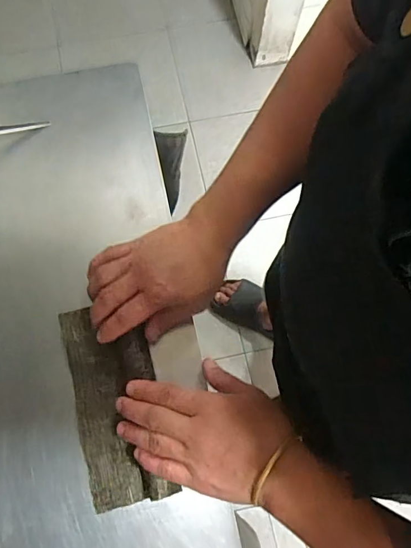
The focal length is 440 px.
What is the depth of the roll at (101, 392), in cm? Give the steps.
Endpoints: (86, 308), (130, 505)
Physical span ≈ 20.6 cm
Apparent span = sqrt((130 - 86)^2 + (505 - 308)^2) = 202 px
Distance = focal length * physical span / apparent span = 440 * 20.6 / 202 = 44.9 cm
